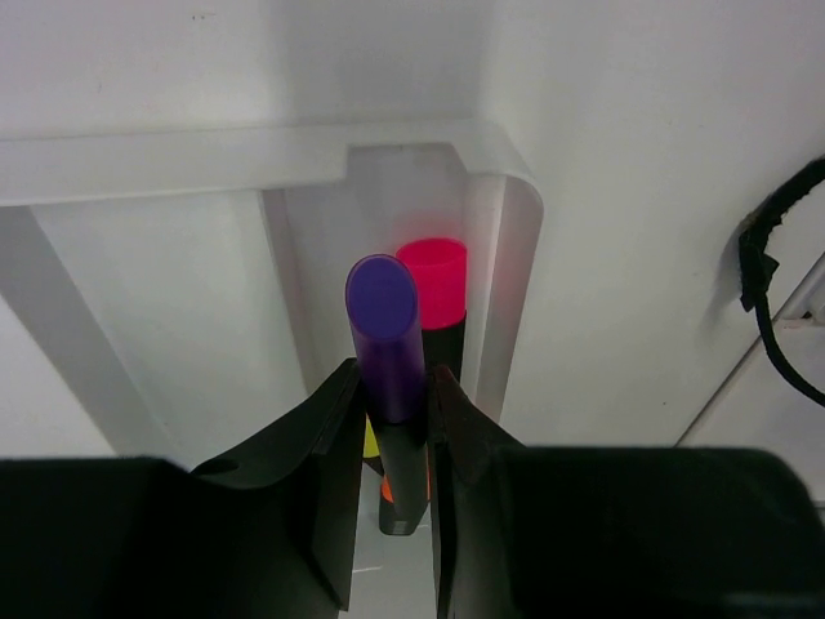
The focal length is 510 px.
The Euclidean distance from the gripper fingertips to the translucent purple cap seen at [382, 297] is 47 mm.
